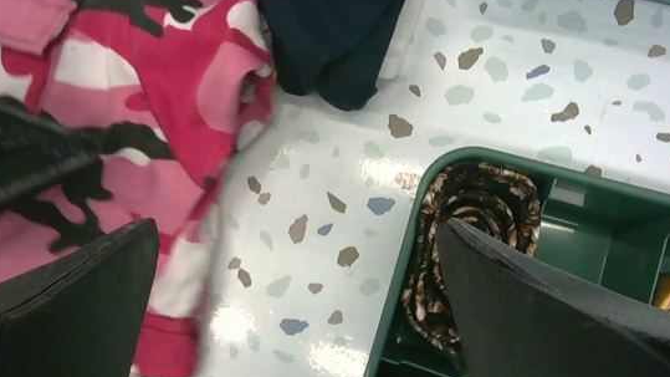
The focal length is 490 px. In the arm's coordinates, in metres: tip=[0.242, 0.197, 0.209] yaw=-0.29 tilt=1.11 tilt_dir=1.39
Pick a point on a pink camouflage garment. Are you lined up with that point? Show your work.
Pink camouflage garment: pixel (156, 65)
Where the gripper would land, going straight down: (359, 259)
Error right in the image ≈ -0.130 m
Error up in the image ≈ 0.129 m
Image right, in the arm's axes = (cos(yaw), sin(yaw)) = (cos(-0.29), sin(-0.29)) = (0.958, -0.286)
Image up, in the arm's axes = (-sin(yaw), cos(yaw)) = (0.286, 0.958)
Move = error right × image right + error up × image up = -0.130 × (0.958, -0.286) + 0.129 × (0.286, 0.958) = (-0.088, 0.161) m
Goal = tip + move = (0.242, 0.197) + (-0.088, 0.161) = (0.154, 0.358) m
Length of the move = √((-0.088)² + 0.161²) = 0.183 m
Lined up (within 0.02 m)? 0.183 ≥ 0.02, so no
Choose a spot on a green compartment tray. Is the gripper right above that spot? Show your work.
Green compartment tray: pixel (614, 233)
Where the gripper would land, going straight down: (359, 259)
Error right in the image ≈ 0.159 m
Error up in the image ≈ 0.014 m
Image right, in the arm's axes = (cos(yaw), sin(yaw)) = (cos(-0.29), sin(-0.29)) = (0.958, -0.286)
Image up, in the arm's axes = (-sin(yaw), cos(yaw)) = (0.286, 0.958)
Move = error right × image right + error up × image up = 0.159 × (0.958, -0.286) + 0.014 × (0.286, 0.958) = (0.156, -0.032) m
Goal = tip + move = (0.242, 0.197) + (0.156, -0.032) = (0.398, 0.165) m
Length of the move = √(0.156² + (-0.032)²) = 0.159 m
Lined up (within 0.02 m)? 0.159 ≥ 0.02, so no
